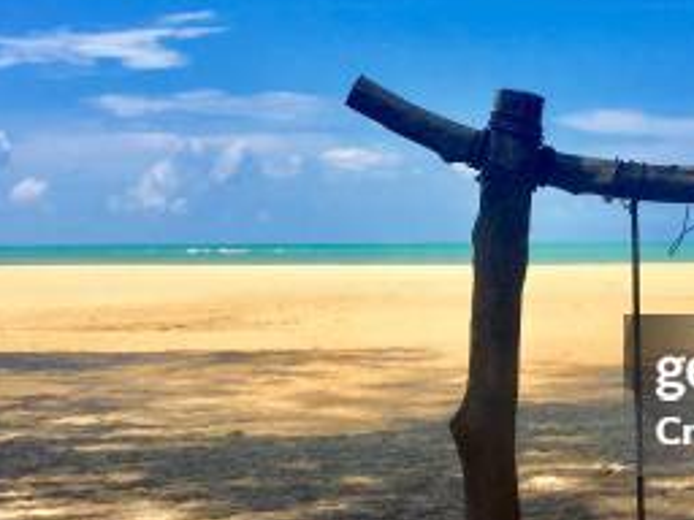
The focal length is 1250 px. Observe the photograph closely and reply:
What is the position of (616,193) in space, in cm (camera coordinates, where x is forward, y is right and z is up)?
(665, 147, 36)

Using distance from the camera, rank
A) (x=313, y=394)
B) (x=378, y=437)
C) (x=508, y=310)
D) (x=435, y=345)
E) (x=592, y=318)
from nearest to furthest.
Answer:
(x=508, y=310) → (x=378, y=437) → (x=313, y=394) → (x=435, y=345) → (x=592, y=318)

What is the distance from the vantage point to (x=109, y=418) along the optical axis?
1553 cm

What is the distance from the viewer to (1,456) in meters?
13.2

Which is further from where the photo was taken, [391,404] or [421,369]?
[421,369]

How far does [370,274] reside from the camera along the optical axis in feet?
186

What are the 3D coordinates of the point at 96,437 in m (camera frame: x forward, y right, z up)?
(14.19, -2.73, -1.94)

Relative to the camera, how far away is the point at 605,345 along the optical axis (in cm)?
2178

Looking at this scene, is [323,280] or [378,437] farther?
[323,280]

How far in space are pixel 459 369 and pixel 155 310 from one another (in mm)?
15305

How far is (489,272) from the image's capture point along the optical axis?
6.37 m

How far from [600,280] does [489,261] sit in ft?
131

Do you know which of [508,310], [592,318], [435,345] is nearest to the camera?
[508,310]

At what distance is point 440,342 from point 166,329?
7.17m

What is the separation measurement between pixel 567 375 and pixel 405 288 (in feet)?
79.1

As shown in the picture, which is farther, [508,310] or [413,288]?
[413,288]

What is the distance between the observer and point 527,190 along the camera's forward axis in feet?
21.3

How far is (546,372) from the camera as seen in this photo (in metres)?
18.8

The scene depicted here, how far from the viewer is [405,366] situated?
19.8 meters

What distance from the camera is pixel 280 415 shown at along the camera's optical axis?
1551 cm

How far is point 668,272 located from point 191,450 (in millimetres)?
49185

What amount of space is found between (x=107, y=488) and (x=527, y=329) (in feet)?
49.0

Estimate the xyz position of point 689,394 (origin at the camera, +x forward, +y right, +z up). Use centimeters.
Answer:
(1648, 460, -181)
